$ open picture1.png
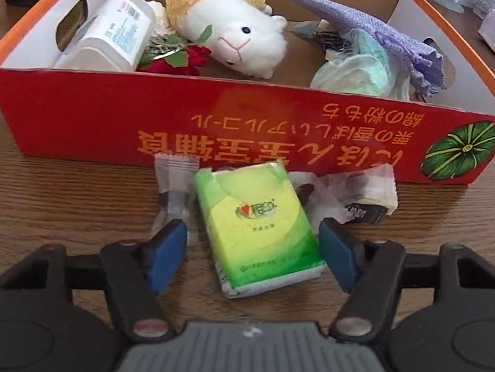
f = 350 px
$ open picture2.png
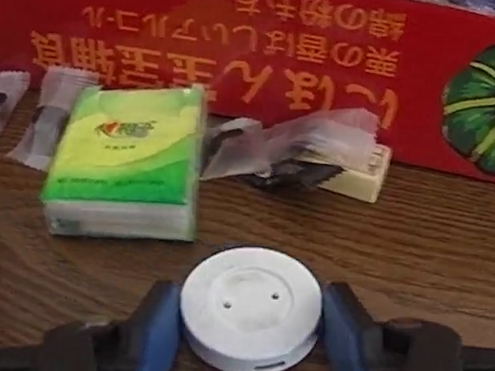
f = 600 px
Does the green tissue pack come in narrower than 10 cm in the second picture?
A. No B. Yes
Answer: B
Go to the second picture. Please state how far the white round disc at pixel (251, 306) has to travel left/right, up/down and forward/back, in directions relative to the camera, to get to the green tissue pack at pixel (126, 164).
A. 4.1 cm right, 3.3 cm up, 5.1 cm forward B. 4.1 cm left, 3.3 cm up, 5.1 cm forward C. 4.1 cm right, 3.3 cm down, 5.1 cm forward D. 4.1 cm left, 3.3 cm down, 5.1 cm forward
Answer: B
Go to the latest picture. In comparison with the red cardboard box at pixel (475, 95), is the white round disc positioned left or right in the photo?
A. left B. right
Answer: A
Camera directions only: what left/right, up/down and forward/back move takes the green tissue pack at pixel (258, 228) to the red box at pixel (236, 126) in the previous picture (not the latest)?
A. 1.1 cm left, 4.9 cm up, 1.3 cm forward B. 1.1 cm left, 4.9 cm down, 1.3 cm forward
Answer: A
